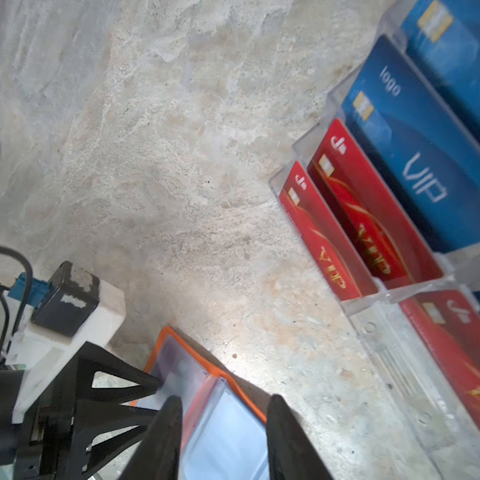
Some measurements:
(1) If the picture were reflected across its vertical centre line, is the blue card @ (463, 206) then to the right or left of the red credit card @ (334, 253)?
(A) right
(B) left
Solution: B
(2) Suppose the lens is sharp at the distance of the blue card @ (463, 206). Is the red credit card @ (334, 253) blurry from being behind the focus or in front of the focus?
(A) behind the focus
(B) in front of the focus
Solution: A
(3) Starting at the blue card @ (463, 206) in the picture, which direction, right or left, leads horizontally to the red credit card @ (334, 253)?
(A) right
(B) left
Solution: B
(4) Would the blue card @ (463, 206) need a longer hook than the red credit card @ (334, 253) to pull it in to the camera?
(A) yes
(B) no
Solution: B
